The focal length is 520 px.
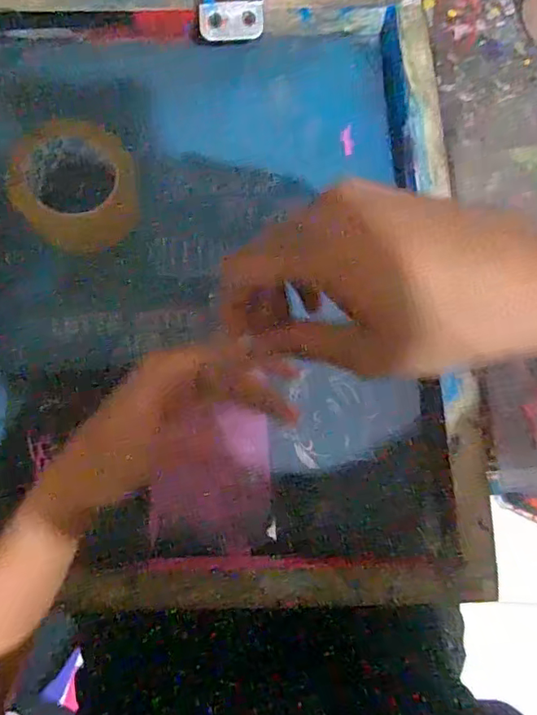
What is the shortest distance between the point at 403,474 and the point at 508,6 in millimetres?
477

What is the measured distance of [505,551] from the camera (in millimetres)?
1279

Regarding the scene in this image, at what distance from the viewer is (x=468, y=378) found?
1.472ft

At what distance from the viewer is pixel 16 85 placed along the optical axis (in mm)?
452

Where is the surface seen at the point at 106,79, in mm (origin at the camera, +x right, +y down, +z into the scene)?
(-154, -262, 470)

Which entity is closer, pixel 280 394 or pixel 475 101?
pixel 280 394

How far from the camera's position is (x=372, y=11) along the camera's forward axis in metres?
0.489

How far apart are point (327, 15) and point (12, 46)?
11.64 inches

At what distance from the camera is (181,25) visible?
18.68 inches

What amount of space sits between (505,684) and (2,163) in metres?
1.472

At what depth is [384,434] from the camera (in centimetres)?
45.9

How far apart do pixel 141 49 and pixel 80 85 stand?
0.067 m

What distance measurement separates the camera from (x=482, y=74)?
0.537m

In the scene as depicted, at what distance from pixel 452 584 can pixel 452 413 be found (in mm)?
130

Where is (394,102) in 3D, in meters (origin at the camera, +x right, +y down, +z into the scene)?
(0.113, -0.238, 0.497)

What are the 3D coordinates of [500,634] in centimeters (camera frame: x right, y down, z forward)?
(52.8, 64.2, 129.9)

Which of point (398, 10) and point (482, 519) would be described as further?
point (398, 10)

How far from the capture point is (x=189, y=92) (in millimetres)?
485

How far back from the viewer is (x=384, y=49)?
495 mm

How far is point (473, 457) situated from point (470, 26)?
1.403 ft
